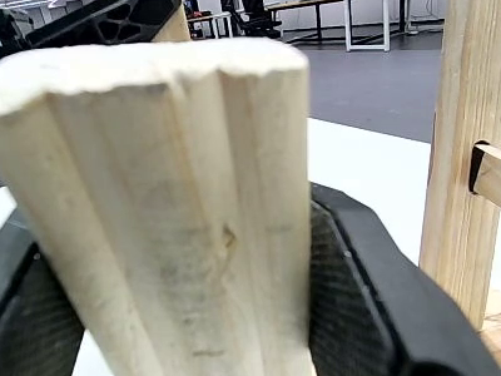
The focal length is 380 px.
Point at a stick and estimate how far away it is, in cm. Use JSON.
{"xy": [152, 161], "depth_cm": 5.9}
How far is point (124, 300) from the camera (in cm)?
6.9
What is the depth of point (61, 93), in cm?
5.5
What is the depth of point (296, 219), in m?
0.066
